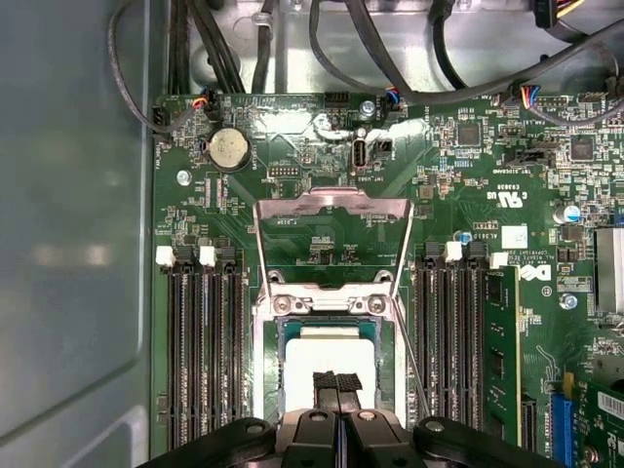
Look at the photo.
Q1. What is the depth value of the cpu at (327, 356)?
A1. 18.5cm from the camera.

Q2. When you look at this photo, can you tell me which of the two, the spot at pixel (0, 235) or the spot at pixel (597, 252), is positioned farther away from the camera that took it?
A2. I'd go with the spot at pixel (597, 252).

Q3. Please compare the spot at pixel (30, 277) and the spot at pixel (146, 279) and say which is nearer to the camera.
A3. The spot at pixel (30, 277) is nearer the lens.

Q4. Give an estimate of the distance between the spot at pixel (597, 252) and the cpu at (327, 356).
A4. I'd say 14.5cm.

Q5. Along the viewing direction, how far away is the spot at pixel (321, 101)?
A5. I'd say 19.9cm.

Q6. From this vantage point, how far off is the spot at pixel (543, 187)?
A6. Roughly 19.6cm from the viewpoint.

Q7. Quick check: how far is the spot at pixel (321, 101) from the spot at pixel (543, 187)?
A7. I'd say 12.2cm.

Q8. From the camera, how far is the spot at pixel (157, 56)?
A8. Close to 20.4cm.

